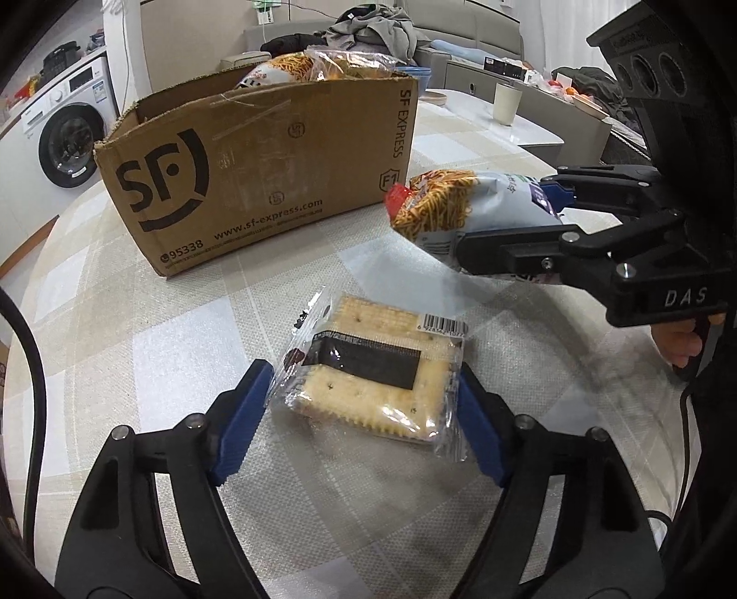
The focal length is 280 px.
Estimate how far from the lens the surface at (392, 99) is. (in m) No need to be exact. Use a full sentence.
Along the camera's viewing axis, the surface at (392, 99) is 0.17 m out.
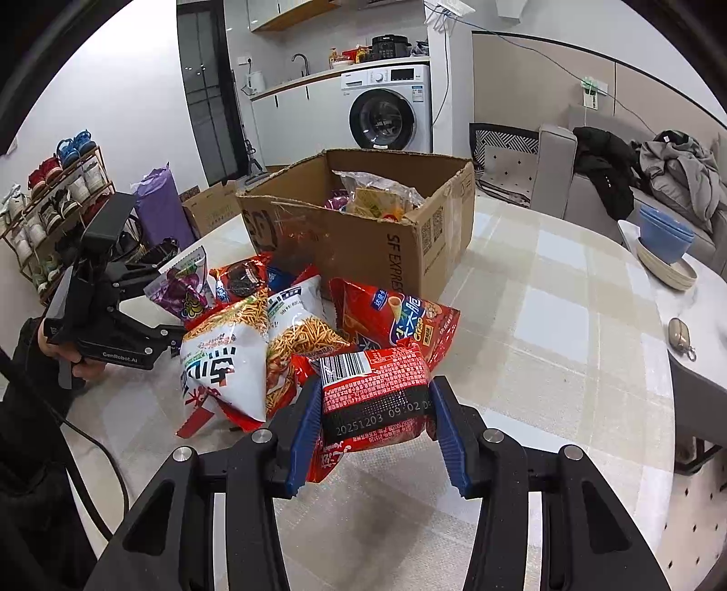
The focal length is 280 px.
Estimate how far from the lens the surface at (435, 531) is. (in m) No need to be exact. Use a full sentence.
Along the camera's viewing axis, the surface at (435, 531) is 0.13 m out.
